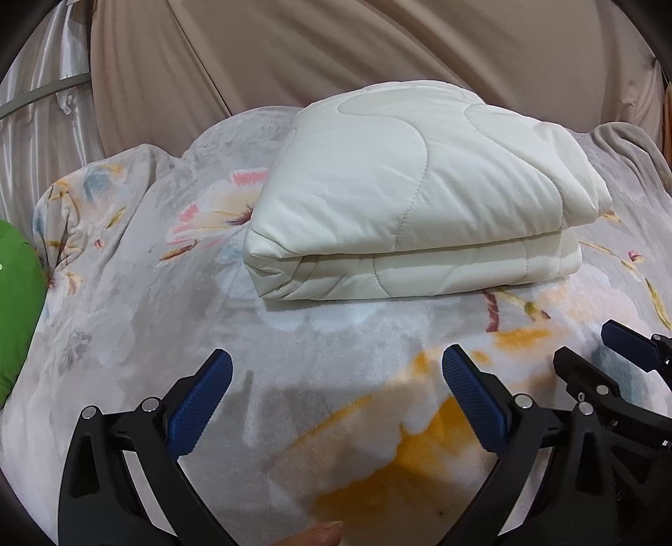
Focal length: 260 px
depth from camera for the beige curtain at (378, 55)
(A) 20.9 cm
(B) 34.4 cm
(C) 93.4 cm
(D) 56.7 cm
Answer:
B
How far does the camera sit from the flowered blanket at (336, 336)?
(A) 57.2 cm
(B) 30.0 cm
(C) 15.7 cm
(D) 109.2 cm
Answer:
C
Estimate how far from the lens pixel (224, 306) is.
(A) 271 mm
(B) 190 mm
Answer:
B
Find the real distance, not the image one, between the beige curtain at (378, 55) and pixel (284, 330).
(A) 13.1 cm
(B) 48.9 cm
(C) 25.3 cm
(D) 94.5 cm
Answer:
B
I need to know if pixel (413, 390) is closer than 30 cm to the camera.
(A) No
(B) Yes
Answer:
B
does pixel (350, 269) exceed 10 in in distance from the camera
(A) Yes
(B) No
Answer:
B
